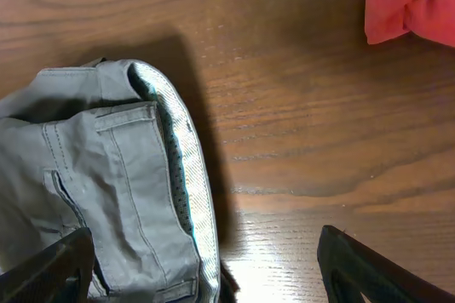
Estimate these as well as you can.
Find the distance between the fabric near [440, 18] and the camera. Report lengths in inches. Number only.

7.0

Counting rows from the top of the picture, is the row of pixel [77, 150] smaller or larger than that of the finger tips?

smaller

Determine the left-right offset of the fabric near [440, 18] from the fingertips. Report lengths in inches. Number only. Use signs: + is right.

6.0

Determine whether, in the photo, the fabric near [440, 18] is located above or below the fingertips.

above

